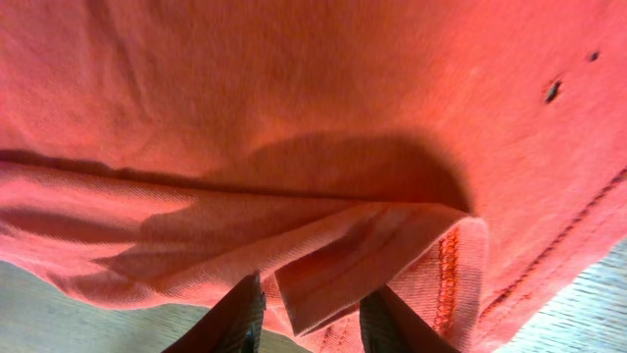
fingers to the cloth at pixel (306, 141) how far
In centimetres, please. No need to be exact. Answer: 5
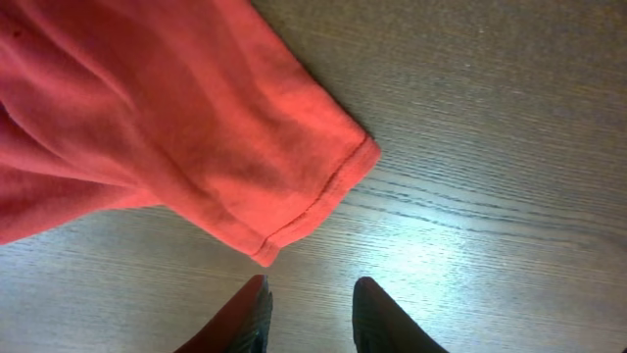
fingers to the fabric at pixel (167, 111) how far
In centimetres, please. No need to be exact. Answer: 13
